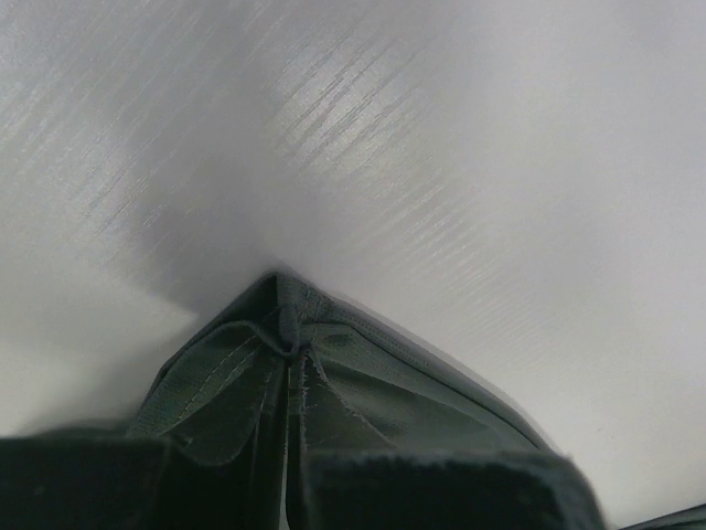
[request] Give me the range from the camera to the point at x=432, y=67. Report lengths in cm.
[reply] 10.5
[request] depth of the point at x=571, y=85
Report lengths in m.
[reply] 0.117
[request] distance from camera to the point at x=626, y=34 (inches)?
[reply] 4.4
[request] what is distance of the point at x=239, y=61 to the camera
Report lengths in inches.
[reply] 3.7
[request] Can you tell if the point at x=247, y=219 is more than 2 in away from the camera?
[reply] yes
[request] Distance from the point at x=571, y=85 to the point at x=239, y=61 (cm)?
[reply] 7.9
